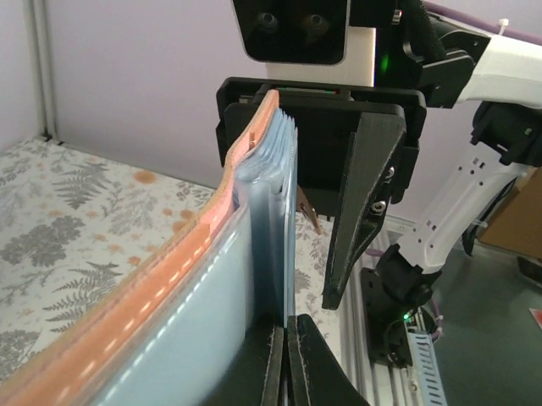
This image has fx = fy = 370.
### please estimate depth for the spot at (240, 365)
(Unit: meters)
The spot at (240, 365) sits about 0.066 meters away.

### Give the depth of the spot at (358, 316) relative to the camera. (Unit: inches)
Depth: 24.9 inches.

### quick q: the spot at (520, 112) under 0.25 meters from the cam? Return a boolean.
False

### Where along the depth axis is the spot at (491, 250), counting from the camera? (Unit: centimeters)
That's 89.2 centimeters.

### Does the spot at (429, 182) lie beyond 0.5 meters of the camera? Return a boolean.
True

